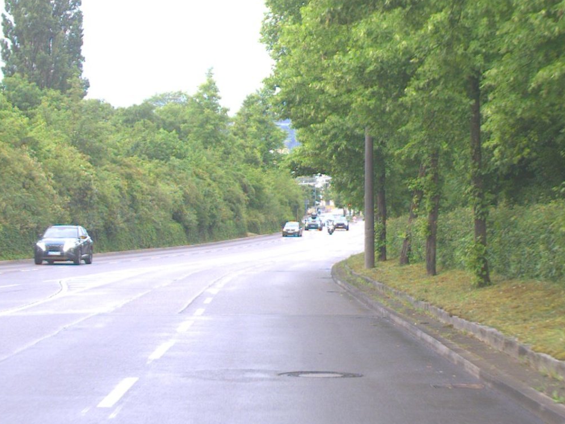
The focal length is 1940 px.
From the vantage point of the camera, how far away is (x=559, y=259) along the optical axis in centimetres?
2835

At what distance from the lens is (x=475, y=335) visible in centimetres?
2432

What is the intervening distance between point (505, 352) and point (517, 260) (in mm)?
13732

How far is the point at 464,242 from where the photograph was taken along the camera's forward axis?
146ft

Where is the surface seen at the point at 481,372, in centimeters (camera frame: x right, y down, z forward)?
(200, 160, 1954)

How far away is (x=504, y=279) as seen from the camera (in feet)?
110

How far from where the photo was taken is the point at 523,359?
19866 mm

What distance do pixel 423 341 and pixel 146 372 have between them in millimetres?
6965

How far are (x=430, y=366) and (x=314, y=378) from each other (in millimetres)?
2186

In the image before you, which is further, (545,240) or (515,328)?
(545,240)

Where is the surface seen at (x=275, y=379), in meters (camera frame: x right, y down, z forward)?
(-0.06, 1.61, 18.85)

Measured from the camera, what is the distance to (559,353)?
18.2 metres

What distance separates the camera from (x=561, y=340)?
1927 centimetres

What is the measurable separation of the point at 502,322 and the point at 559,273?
19.2 ft

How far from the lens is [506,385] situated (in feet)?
59.0

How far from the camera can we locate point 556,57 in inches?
858

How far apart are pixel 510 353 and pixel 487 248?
1709cm

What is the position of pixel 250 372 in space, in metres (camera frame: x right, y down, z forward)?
(-0.33, 1.62, 19.78)

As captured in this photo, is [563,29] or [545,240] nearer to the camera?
[563,29]

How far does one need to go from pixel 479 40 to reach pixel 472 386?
8015mm
